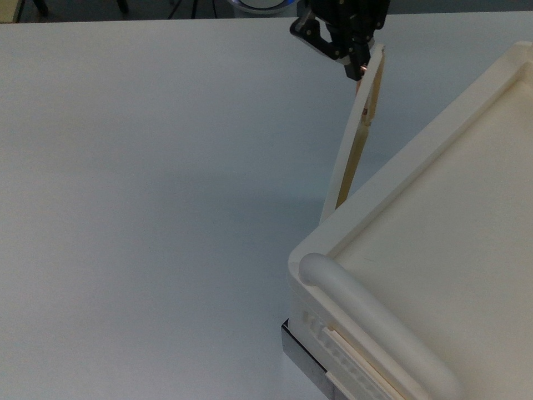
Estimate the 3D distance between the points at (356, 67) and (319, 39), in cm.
6.7
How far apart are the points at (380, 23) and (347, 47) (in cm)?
5.0
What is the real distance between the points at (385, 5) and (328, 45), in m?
0.08
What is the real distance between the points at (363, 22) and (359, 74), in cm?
6.1
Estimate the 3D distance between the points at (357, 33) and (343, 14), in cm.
4.9
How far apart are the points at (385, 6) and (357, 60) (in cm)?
6.5
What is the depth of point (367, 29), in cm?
55.4
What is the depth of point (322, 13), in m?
0.51
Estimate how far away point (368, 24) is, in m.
0.55
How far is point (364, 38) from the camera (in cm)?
55.8
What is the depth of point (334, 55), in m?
0.55
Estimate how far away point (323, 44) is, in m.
0.53
